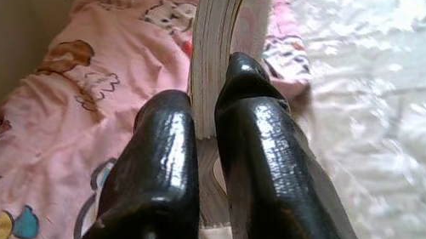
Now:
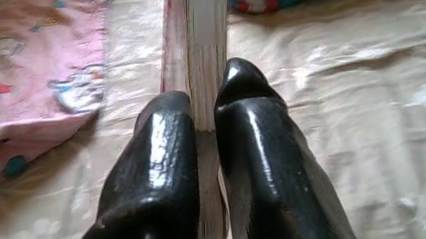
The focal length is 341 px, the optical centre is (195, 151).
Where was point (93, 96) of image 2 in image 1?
[303, 66]
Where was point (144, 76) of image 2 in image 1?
[349, 53]
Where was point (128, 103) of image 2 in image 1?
[340, 78]
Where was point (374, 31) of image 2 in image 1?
out of view
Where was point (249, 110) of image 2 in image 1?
moved
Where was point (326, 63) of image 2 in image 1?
out of view
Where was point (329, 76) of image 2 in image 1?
out of view
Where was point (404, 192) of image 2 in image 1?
out of view
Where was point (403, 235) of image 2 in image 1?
out of view
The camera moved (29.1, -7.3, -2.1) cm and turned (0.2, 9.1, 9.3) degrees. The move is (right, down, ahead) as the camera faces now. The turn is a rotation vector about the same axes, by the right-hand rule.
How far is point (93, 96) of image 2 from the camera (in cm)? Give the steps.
Same point in image 1: (303, 66)
Lens distortion: small
Corrected for the turn = (303, 66) rotated by (-0.2, -9.1, -9.3) degrees = (232, 59)
Shift in x = 232 - 93 = 139 px
Pixels from centre = 232 - 195 = 37 px
Depth = (focal length × move right - pixels from centre × move ahead) / shift = (341 × 29.1 - 37 × (-2.1)) / 139 = (9923.1 - (-77.7)) / 139 = 10000.8 / 139 = 71.9 cm
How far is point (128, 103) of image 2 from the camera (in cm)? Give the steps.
Same point in image 1: (340, 78)
Lens distortion: small
Corrected for the turn = (340, 78) rotated by (-0.2, -9.1, -9.3) degrees = (267, 66)
Shift in x = 267 - 128 = 139 px
Pixels from centre = 267 - 195 = 72 px
Depth = (focal length × move right - pixels from centre × move ahead) / shift = (341 × 29.1 - 72 × (-2.1)) / 139 = (9923.1 - (-151.2)) / 139 = 10074.3 / 139 = 72.5 cm
